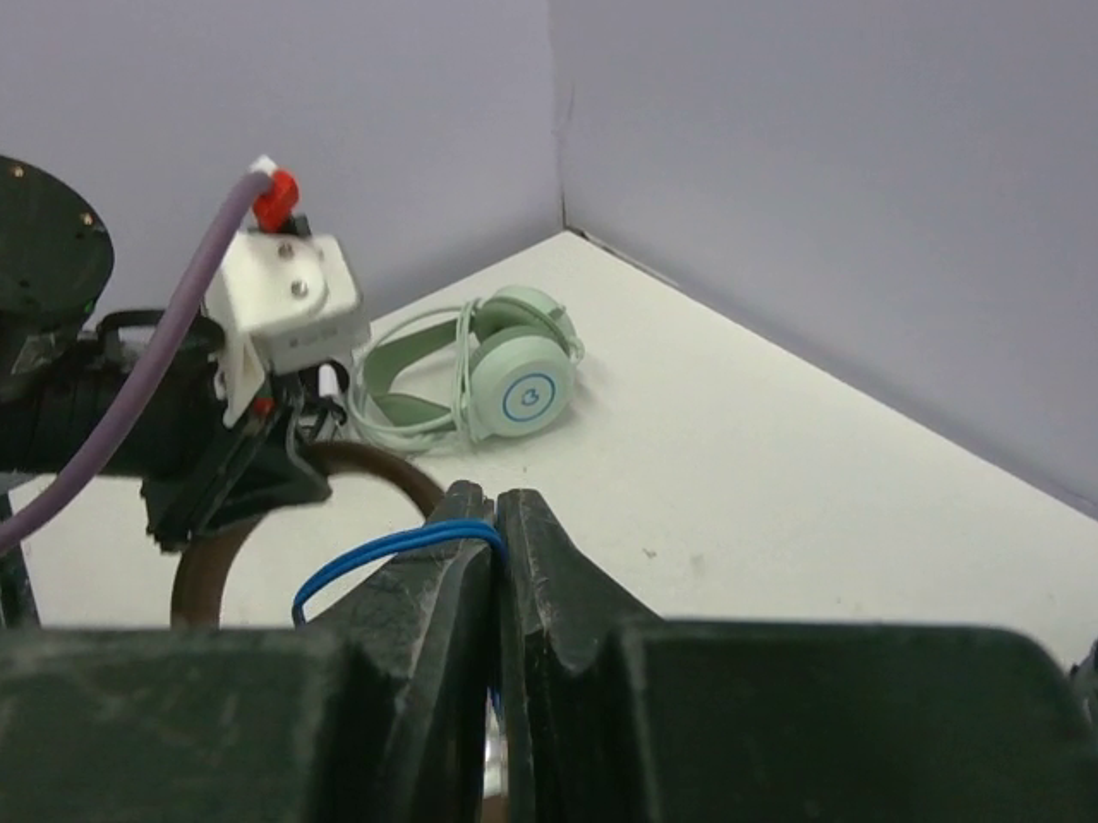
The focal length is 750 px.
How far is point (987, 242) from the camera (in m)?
0.547
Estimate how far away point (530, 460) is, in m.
0.679
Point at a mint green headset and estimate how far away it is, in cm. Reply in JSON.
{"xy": [512, 390], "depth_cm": 65.2}
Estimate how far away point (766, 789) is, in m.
0.030
